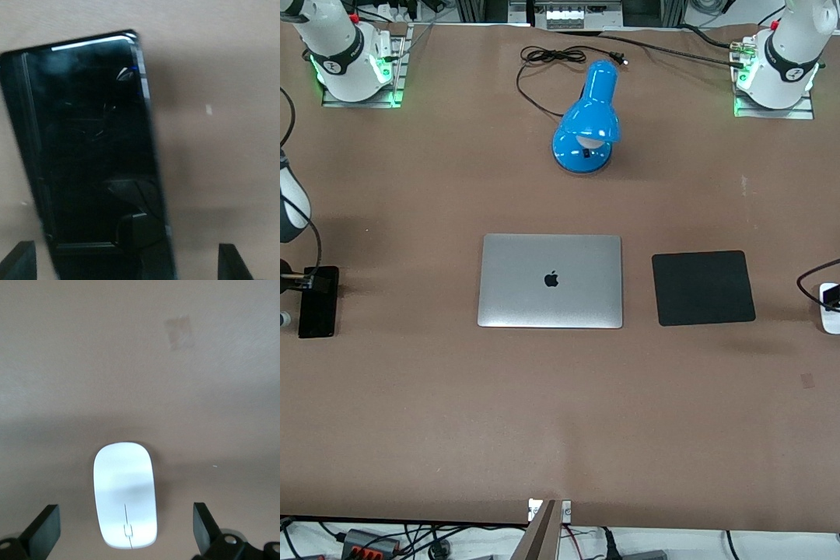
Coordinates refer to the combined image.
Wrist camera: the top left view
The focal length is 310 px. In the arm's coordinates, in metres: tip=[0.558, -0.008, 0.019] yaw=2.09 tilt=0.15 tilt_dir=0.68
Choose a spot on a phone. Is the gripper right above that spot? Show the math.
Phone: pixel (92, 176)
Spot straight below the gripper: (130, 245)
Offset right in the image ~ -0.018 m
Offset up in the image ~ 0.041 m
Image right, in the arm's axes = (cos(yaw), sin(yaw)) = (cos(2.09), sin(2.09)) = (-0.496, 0.868)
Image up, in the arm's axes = (-sin(yaw), cos(yaw)) = (-0.868, -0.496)
Move = offset right * image right + offset up * image up = -0.018 * (-0.496, 0.868) + 0.041 * (-0.868, -0.496) = (-0.027, -0.036) m
Goal = tip + move = (0.558, -0.008) + (-0.027, -0.036) = (0.531, -0.044) m
Distance to move = sqrt((-0.027)**2 + (-0.036)**2) = 0.045 m
Lined up (within 0.02 m)? 0.045 >= 0.02, so no
